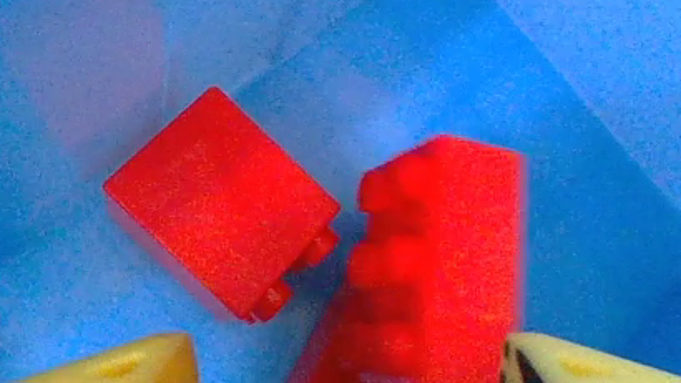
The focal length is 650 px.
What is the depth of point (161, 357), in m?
0.081
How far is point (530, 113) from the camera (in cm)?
19.9
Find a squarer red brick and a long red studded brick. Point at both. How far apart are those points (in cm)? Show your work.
Squarer red brick: at (223, 199), depth ≈ 13.4 cm
Long red studded brick: at (422, 337), depth ≈ 11.3 cm
Offset in the image plane ≈ 4.4 cm
Depth offset = 13.4 - 11.3 = 2.1 cm
Straight-line distance = √(offset in the image plane² + depth offset²) = √(4.4² + 2.1²) = 4.9 cm
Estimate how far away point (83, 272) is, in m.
0.152
